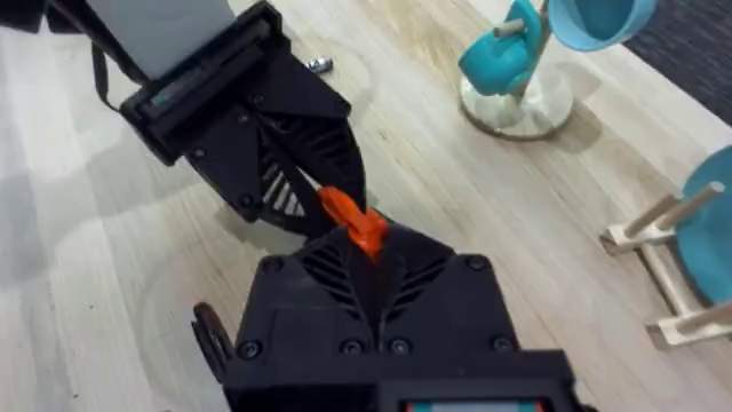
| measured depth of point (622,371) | 26.8 cm |
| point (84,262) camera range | 32.0 cm |
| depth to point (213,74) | 21.8 cm |
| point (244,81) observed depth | 23.3 cm |
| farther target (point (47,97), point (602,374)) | point (47,97) |
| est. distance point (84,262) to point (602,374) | 37.7 cm |
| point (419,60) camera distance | 41.4 cm |
